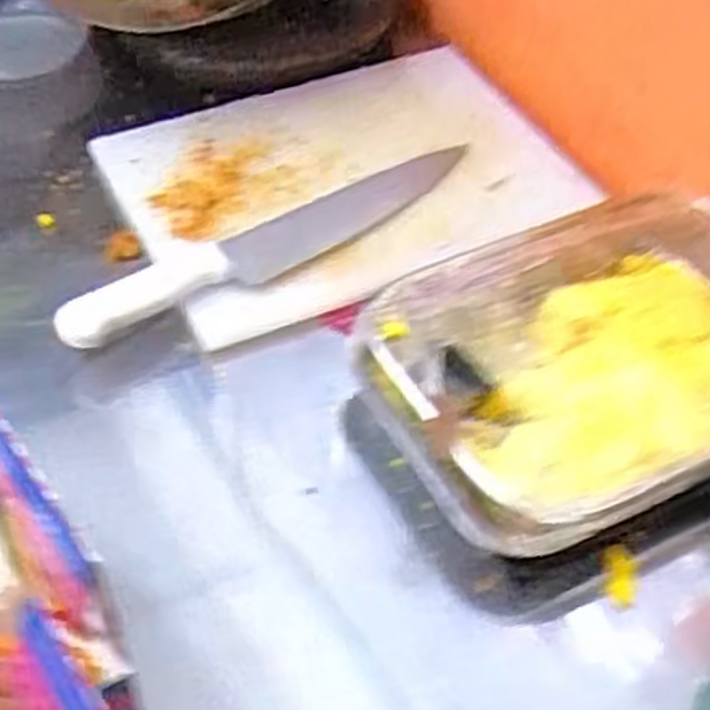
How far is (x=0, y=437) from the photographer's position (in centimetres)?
44.9

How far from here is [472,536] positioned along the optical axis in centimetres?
57.6

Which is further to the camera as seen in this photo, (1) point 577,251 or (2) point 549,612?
(1) point 577,251

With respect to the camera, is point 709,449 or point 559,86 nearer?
point 709,449

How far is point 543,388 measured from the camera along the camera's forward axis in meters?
0.64

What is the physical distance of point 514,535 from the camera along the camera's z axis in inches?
22.34

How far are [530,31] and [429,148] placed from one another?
0.19 m

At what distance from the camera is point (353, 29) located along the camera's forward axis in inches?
34.63

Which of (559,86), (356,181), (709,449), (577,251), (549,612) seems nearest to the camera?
(709,449)

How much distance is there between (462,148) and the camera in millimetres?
818

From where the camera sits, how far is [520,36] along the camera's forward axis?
0.94 meters

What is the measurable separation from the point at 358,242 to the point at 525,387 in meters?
0.19

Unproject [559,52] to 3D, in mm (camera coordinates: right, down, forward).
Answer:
(181, -268, 921)

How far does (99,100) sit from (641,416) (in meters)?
0.59

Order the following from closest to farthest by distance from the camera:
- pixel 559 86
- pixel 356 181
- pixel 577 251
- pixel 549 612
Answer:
pixel 549 612 → pixel 577 251 → pixel 356 181 → pixel 559 86

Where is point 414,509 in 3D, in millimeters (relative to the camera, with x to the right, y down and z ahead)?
(37, 98, 622)

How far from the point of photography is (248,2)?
2.569 ft

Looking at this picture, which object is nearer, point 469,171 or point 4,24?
point 469,171

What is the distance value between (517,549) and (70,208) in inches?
17.97

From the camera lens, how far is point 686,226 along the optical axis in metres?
0.71

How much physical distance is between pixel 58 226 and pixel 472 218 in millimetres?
324

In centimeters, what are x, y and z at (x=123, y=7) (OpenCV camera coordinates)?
(-17.8, -26.4, 77.3)

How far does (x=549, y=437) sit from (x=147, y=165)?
0.40 meters
